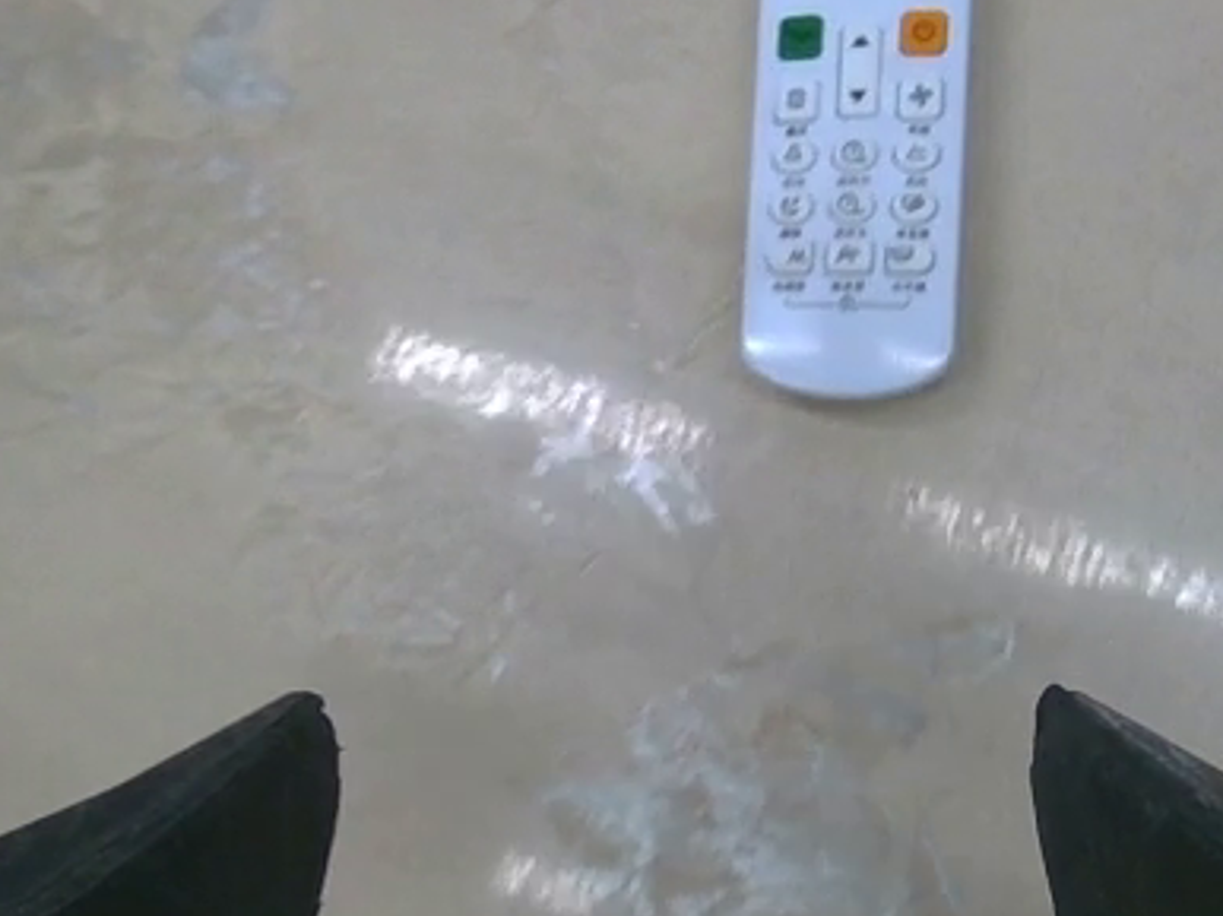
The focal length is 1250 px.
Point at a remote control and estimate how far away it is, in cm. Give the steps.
Position in the image: (853, 204)
Endpoints: (757, 87), (966, 98)
Apparent size = sqrt((966 - 757)^2 + (98 - 87)^2) = 209 px
True size: about 4.5 cm
Distance from the camera = focal length * true size / apparent size = 1250 * 4.5 / 209 = 26.9 cm
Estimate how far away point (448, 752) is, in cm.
30.1
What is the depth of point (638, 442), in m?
0.294
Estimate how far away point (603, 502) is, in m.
0.295
